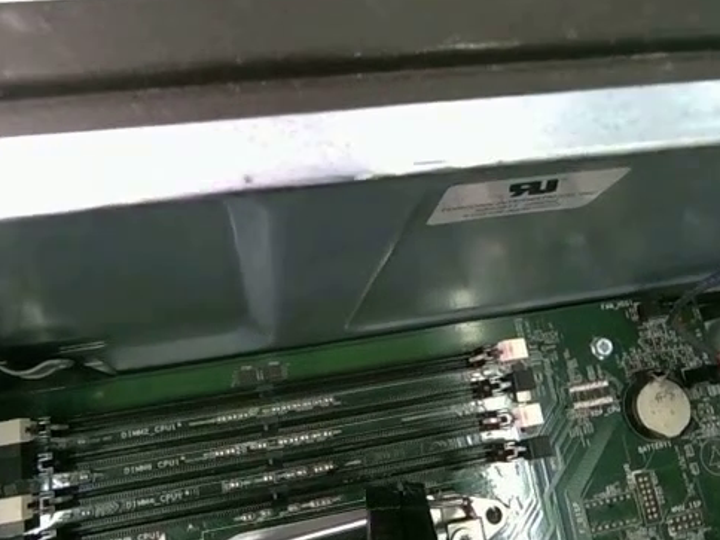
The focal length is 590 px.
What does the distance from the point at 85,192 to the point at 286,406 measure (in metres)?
0.15

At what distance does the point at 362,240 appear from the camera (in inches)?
4.08

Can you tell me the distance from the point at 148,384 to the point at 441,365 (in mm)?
94

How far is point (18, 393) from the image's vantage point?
177 mm

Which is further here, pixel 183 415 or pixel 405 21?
pixel 183 415

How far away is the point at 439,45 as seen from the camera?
0.05m

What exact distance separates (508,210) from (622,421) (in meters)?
0.14

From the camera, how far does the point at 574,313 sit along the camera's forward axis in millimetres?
210

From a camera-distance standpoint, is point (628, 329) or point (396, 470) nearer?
point (396, 470)

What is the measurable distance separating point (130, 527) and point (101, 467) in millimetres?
19

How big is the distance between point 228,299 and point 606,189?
3.19 inches

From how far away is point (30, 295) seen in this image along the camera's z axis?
11.3 centimetres

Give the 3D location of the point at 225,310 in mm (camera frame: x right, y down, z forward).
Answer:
(-32, 10, 141)

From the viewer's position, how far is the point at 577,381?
0.20m

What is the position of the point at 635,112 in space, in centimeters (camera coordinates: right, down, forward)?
(2.6, -1.5, 5.5)

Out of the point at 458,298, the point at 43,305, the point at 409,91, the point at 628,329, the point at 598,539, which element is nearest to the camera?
the point at 409,91

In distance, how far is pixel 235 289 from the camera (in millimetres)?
126

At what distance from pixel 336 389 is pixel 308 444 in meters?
0.02

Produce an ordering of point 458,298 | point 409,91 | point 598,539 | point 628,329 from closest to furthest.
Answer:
point 409,91 < point 458,298 < point 598,539 < point 628,329

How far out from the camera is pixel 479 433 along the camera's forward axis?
0.625 ft

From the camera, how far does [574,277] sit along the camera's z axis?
0.17 metres

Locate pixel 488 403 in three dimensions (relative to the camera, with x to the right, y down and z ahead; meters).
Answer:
(0.042, 0.044, 0.191)

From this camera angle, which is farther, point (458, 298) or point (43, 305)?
point (458, 298)
